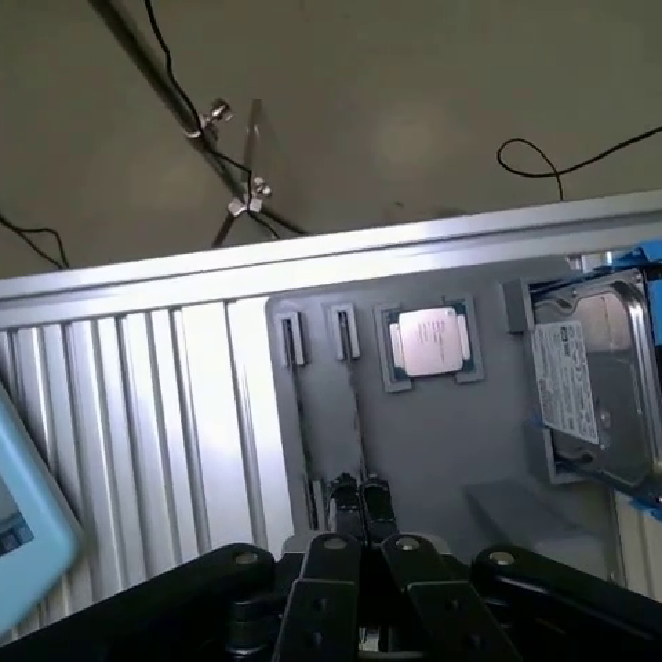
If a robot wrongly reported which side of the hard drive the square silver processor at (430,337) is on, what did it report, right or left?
Right
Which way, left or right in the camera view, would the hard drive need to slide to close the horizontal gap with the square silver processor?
Left
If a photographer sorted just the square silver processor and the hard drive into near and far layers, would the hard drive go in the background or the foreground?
The foreground
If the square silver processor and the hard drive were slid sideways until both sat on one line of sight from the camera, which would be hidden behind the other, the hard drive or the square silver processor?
The square silver processor
